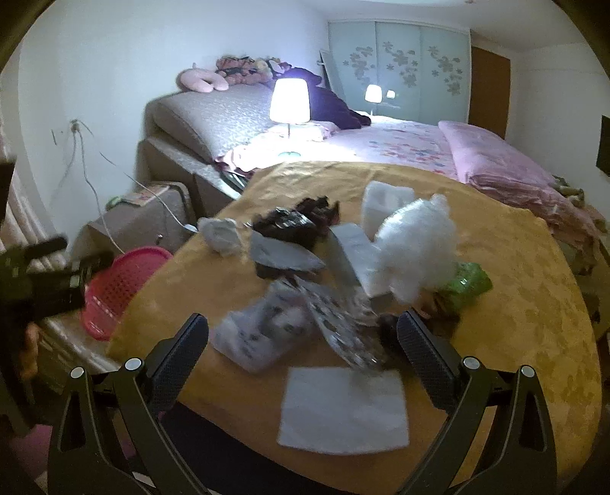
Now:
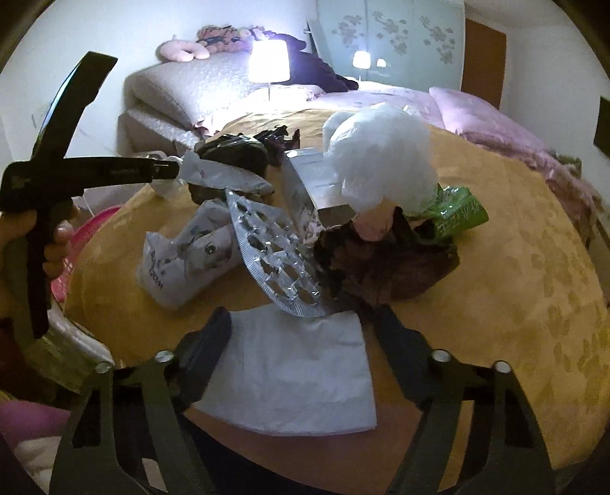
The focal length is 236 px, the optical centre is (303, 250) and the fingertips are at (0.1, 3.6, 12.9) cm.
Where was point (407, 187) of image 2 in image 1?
[438, 278]
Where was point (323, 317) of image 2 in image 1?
[377, 375]
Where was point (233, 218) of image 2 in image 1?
[308, 305]
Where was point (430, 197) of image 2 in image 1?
[452, 280]
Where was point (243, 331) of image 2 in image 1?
[317, 387]
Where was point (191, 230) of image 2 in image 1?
[264, 306]
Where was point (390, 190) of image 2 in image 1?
[427, 282]
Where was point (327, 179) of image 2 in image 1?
[371, 264]
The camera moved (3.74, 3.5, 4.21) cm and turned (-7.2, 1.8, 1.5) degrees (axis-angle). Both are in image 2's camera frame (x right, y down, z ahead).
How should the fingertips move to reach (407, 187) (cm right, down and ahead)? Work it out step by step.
Same point in image 1: (438, 278)
Lens distortion: too large to triangulate
Estimated depth ≈ 12.4 cm
Right of the camera ≈ 6.0 cm
Down from the camera ≈ -3.7 cm
Offset = (right, down, depth) - fingertips = (6.0, -3.7, 12.4) - (0.1, 3.6, 12.9) = (5.9, -7.3, -0.5) cm
If I closed now, would that point be between the fingertips? no
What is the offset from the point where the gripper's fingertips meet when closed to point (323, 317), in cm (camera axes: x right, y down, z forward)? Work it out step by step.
Same point in image 1: (377, 375)
Lens distortion: too large to triangulate
Estimated depth ≈ 11.1 cm
Right of the camera ≈ 1.0 cm
Down from the camera ≈ 3.3 cm
Offset = (right, down, depth) - fingertips = (1.0, 3.3, 11.1) - (0.1, 3.6, 12.9) = (0.9, -0.3, -1.8) cm
If I closed now, would that point be between the fingertips? yes
